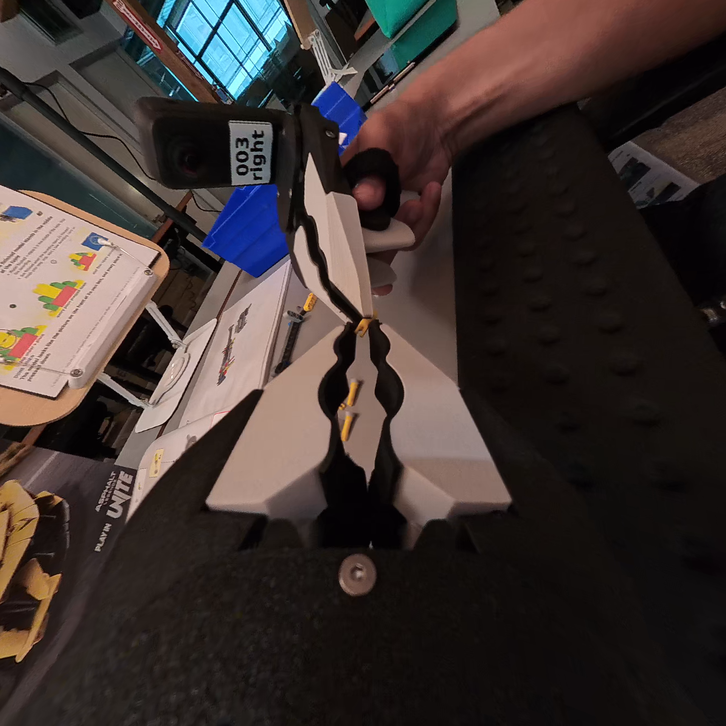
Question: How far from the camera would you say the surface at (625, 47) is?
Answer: approximately 20.0 cm

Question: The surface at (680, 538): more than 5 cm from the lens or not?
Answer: yep

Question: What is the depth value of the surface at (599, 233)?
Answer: approximately 16.0 cm

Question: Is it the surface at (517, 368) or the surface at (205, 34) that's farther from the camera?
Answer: the surface at (205, 34)

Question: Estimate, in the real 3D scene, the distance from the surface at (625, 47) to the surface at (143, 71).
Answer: approximately 678.9 cm

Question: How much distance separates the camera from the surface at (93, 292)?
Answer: approximately 46.2 cm

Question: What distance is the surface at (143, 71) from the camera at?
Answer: approximately 445.6 cm

